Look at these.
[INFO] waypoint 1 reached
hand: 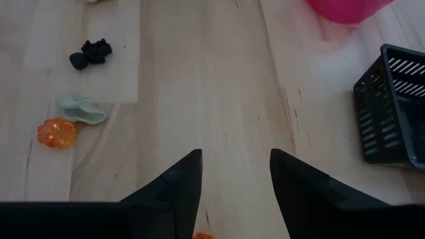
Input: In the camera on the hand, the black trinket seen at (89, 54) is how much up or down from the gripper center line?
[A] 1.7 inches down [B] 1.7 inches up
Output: B
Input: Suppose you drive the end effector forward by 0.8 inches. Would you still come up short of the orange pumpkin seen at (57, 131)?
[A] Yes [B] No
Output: A
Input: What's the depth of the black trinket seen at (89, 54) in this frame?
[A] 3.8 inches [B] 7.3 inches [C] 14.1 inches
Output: B
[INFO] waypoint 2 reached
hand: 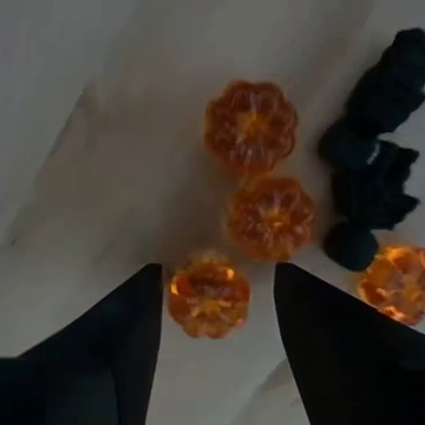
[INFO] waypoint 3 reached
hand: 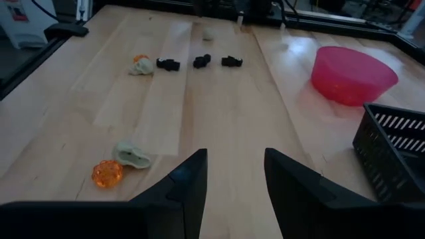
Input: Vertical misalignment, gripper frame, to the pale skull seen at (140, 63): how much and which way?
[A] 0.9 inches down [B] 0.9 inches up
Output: B
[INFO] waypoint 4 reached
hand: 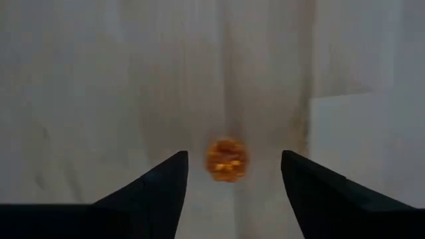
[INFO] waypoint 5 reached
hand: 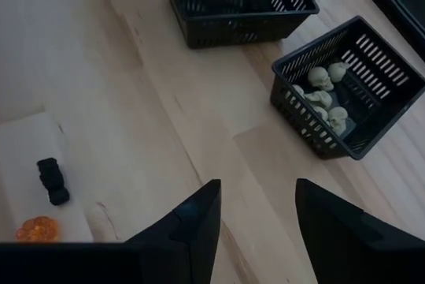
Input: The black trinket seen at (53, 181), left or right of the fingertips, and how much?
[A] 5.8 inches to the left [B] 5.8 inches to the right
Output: A
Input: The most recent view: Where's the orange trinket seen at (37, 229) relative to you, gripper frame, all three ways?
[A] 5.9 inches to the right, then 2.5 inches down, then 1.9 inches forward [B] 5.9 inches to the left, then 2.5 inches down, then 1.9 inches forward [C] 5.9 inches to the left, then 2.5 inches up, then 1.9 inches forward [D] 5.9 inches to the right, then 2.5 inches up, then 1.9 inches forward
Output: B
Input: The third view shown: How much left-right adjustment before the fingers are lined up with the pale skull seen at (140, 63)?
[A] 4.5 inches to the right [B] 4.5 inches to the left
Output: B
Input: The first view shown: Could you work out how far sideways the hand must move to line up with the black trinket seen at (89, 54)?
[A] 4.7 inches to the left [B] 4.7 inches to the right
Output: A
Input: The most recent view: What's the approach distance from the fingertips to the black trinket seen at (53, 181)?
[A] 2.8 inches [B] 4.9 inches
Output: A
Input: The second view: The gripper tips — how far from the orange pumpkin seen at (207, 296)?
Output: 0.3 inches
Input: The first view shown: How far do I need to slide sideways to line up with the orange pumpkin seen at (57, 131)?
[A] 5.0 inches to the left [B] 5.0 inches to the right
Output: A
